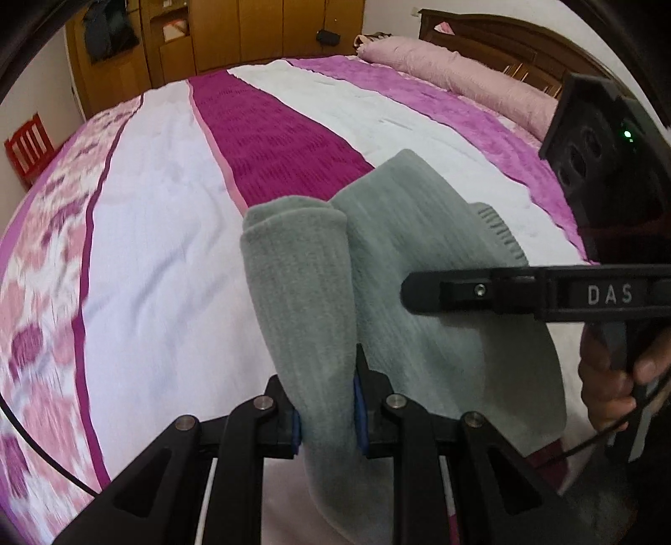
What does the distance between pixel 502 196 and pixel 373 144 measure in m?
0.223

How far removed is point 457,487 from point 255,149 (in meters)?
0.401

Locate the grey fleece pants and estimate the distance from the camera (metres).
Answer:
[418, 265], 0.144 metres

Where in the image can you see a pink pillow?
(453,63)

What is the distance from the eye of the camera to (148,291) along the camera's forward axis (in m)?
0.196

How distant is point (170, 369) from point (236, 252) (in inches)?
4.65

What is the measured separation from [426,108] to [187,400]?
71.9cm

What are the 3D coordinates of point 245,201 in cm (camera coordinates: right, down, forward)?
(-8.6, -9.3, 26.4)

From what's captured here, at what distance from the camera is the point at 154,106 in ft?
1.662

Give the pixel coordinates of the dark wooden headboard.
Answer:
[495,42]

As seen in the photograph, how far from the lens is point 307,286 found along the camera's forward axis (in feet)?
0.319

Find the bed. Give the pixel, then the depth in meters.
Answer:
(167, 234), 0.232 meters

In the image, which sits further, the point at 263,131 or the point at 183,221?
the point at 263,131

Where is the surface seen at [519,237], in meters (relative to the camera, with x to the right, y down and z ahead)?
(0.266, -0.066, 0.273)

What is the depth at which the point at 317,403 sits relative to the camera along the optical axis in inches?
3.28

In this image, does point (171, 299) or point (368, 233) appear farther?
point (171, 299)

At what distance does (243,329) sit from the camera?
0.188 m

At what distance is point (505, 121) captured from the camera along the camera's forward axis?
1.865 ft

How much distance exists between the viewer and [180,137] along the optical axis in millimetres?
359

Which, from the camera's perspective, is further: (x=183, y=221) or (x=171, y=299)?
(x=183, y=221)

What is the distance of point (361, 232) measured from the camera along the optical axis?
0.148 meters
